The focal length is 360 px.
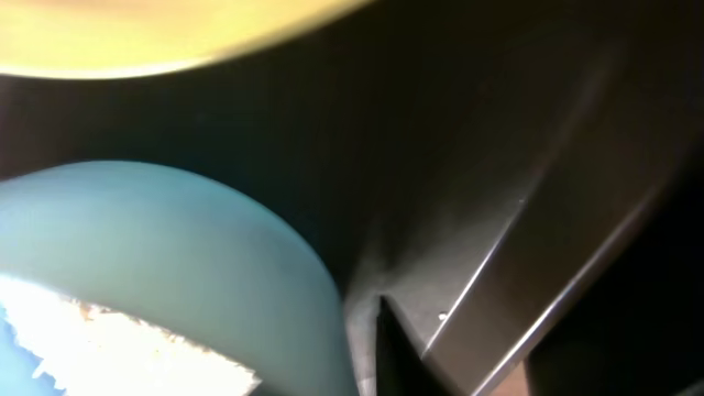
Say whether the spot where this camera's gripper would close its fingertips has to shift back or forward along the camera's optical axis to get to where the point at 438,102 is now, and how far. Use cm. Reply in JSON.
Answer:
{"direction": "back", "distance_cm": 2.1}

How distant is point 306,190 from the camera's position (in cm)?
8.6

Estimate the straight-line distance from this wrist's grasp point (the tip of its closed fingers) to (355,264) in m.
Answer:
0.017

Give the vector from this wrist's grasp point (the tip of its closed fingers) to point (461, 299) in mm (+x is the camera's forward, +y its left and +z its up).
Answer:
(9, -33, 5)

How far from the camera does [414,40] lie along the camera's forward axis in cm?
6.8

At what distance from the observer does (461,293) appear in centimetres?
10.3

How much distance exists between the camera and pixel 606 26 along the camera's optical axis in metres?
0.064

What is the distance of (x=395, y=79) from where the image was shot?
0.237 feet

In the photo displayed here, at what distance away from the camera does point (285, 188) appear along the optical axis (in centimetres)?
8.6

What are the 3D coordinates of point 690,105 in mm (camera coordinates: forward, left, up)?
(61, -59, 16)

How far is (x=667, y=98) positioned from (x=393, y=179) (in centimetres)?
5.3

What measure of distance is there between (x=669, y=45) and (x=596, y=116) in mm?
15

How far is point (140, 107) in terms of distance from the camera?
7.6 centimetres

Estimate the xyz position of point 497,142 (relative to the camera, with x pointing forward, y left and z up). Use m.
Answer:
(0.077, -0.032, 0.012)

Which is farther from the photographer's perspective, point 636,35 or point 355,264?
point 355,264

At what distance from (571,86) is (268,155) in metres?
0.065

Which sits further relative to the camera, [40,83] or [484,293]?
[484,293]

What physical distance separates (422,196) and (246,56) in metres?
0.050

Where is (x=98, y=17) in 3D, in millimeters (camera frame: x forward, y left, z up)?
(66, 47, 34)

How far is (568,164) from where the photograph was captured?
0.076m

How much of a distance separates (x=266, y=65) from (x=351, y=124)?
21mm

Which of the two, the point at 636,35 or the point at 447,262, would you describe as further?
the point at 447,262

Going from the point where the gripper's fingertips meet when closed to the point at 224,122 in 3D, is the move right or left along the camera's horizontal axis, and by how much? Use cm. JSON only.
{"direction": "left", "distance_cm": 2.7}

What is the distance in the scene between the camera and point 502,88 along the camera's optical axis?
2.80 inches

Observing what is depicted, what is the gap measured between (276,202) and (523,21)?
0.065 meters
